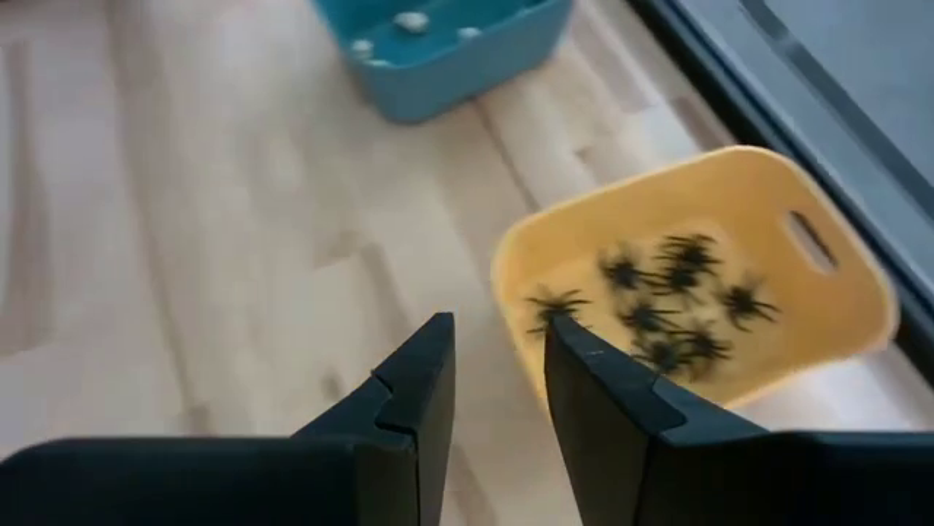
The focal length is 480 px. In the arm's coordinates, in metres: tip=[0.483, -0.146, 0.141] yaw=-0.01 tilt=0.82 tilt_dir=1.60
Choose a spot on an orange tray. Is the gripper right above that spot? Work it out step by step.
Orange tray: at (832, 316)
Where the gripper would land: (496, 421)
Gap right in the image ≈ 0.152 m
Gap up in the image ≈ 0.041 m
Image right, in the arm's axes = (cos(yaw), sin(yaw)) = (cos(-0.01), sin(-0.01)) = (1.000, -0.010)
Image up, in the arm's axes = (-sin(yaw), cos(yaw)) = (0.010, 1.000)
Move = gap right × image right + gap up × image up = 0.152 × (1.000, -0.010) + 0.041 × (0.010, 1.000) = (0.152, 0.039) m
Goal = tip + move = (0.483, -0.146) + (0.152, 0.039) = (0.635, -0.107) m
Length of the move = √(0.152² + 0.039²) = 0.157 m
Lined up (within 0.02 m)? 0.157 ≥ 0.02, so no
